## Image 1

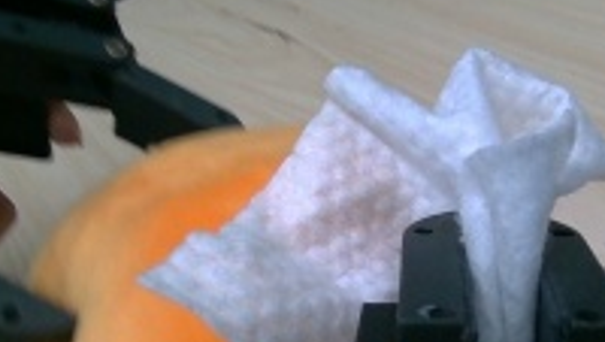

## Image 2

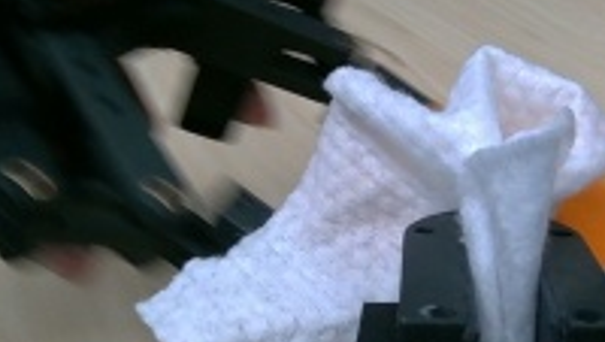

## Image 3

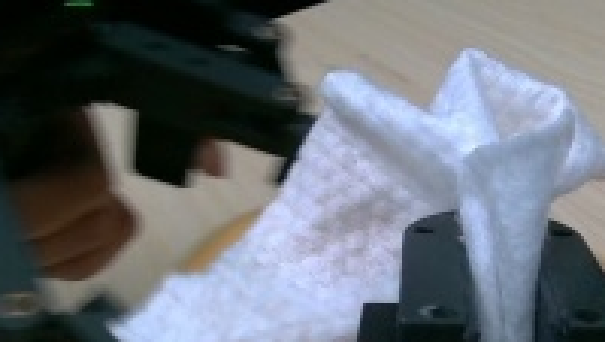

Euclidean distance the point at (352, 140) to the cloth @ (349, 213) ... 15 millimetres
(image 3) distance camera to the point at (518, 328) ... 80 millimetres
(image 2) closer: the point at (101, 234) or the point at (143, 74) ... The point at (101, 234)
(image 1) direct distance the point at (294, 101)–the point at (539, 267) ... 264 millimetres
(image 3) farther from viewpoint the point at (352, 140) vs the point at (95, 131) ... The point at (95, 131)
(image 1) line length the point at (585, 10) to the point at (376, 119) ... 242 millimetres
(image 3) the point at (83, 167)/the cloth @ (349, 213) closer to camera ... The cloth @ (349, 213)
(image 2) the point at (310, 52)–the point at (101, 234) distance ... 74 millimetres
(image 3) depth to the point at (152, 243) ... 345 millimetres
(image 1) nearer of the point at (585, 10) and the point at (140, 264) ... The point at (140, 264)
